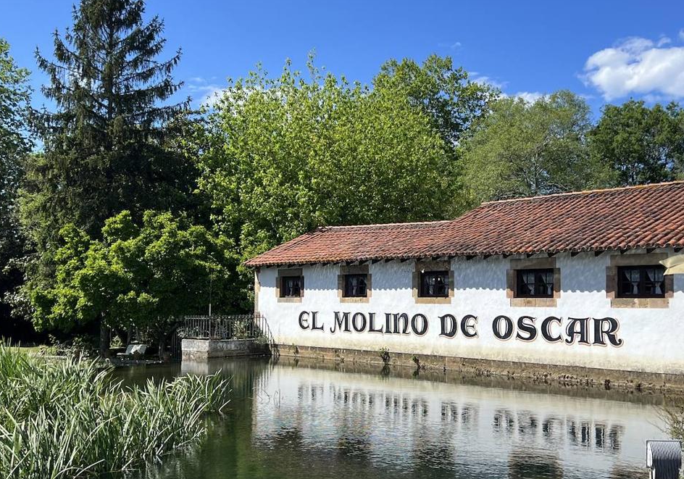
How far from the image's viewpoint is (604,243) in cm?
1614

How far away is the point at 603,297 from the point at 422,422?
720 cm

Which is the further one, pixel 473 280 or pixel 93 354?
pixel 93 354

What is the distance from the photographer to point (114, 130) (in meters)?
28.7

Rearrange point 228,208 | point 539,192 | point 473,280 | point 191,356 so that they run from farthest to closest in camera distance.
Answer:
point 539,192 > point 228,208 > point 191,356 > point 473,280

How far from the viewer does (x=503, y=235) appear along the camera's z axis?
1940 centimetres

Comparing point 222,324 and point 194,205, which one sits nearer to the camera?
point 222,324

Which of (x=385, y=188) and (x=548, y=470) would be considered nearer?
(x=548, y=470)

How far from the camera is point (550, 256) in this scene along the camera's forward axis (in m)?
17.6

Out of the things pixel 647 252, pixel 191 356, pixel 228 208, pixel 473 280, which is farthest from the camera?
pixel 228 208

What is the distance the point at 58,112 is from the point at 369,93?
15.0m

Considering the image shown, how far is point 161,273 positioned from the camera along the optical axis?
23.6 meters

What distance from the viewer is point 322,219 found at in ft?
93.5

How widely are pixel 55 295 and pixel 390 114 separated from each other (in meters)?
18.0

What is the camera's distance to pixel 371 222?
99.9 feet

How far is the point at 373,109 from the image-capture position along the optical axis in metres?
33.2

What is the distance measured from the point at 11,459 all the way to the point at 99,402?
92.8 inches

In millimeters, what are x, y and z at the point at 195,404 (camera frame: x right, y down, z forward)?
(-2700, 3062, 12578)

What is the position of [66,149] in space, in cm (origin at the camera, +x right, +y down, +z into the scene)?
(-1164, -380, 2897)

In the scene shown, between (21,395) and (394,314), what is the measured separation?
12.9m

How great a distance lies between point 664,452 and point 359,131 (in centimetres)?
2506

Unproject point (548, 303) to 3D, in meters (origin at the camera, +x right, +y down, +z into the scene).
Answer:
(5.45, 1.70, 17.55)

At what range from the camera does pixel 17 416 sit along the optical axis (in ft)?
31.8
